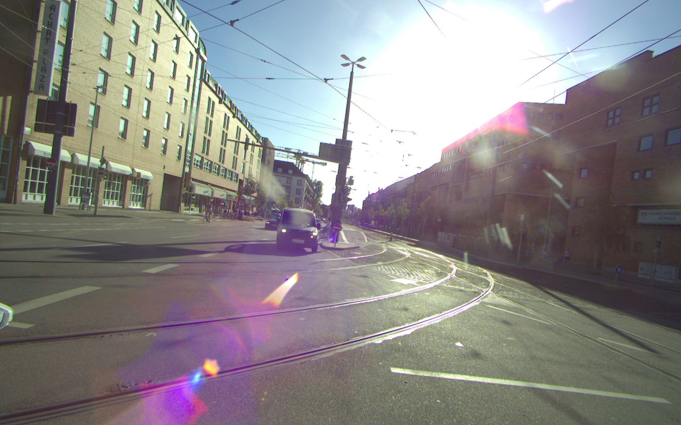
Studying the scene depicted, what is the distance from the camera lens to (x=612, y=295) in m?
13.2

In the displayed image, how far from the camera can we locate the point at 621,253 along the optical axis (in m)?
34.3

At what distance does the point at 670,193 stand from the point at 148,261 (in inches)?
1570

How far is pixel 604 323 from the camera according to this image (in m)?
7.83

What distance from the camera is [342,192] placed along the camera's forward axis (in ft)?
78.0

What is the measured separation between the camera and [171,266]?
803 centimetres

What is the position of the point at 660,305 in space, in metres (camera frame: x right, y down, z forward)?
(11.23, 2.82, 12.35)

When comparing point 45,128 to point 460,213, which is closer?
point 45,128

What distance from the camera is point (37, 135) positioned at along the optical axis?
22.4m

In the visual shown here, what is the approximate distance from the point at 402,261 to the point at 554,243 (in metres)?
46.8

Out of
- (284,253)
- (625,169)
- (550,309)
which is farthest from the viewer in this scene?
(625,169)

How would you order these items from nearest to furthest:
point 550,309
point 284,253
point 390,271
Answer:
point 550,309, point 390,271, point 284,253

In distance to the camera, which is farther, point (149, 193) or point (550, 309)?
point (149, 193)

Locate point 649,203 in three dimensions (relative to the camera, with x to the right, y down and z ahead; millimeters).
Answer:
(28163, -1660, 32027)

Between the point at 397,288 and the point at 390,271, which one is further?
the point at 390,271

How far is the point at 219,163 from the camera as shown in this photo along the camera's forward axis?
190 ft

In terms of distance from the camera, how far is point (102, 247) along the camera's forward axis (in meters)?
9.66

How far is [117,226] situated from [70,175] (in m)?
12.6

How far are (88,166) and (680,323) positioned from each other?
3205 cm

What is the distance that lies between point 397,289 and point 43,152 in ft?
83.6

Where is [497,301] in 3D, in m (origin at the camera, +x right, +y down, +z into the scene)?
(3.93, 1.92, 8.83)

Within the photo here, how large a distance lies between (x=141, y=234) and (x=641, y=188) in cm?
4122

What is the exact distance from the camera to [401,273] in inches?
457
